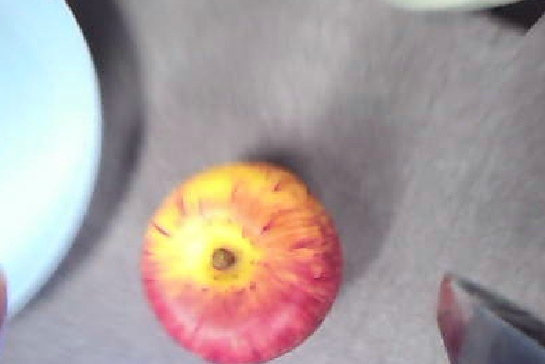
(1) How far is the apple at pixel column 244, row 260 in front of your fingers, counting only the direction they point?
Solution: Around 0.065 meters.
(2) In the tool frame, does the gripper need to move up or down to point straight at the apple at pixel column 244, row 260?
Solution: Down.
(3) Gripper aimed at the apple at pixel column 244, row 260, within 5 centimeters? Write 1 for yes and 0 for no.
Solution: 1
